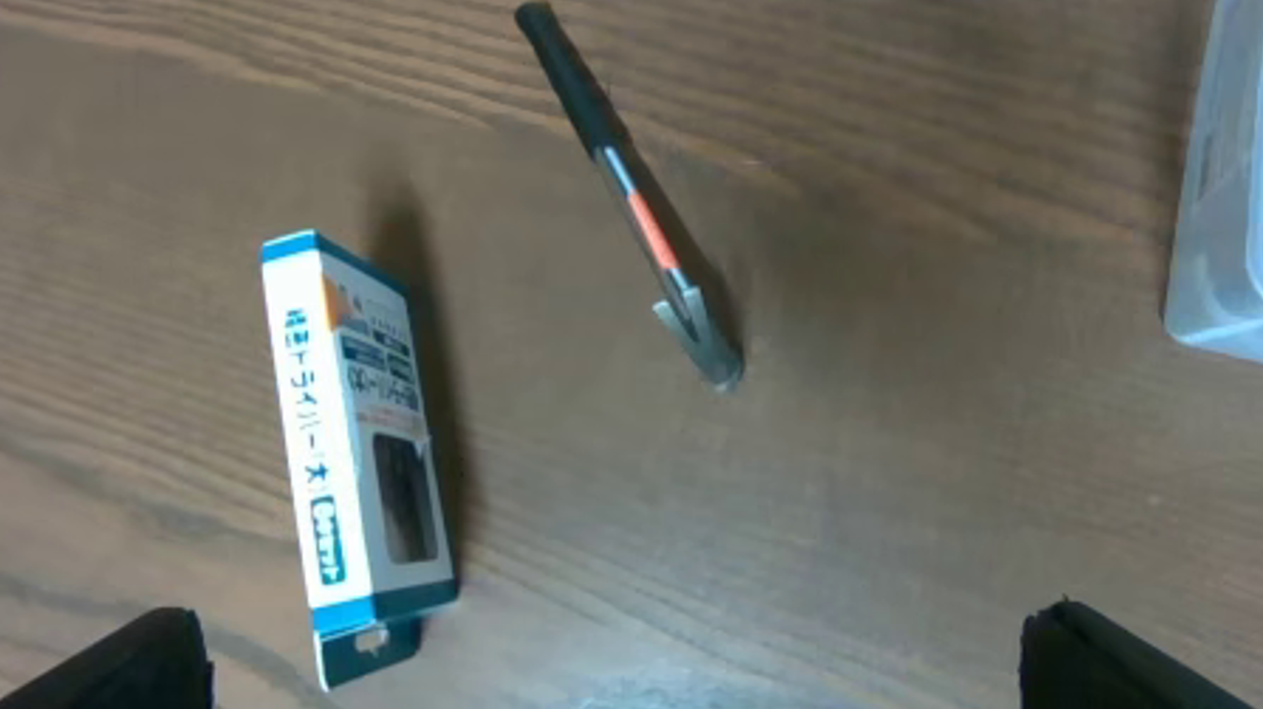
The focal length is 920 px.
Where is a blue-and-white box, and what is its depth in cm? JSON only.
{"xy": [337, 306], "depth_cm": 31.3}
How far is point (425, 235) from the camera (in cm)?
39.1
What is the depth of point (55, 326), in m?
0.410
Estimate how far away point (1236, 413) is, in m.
0.329
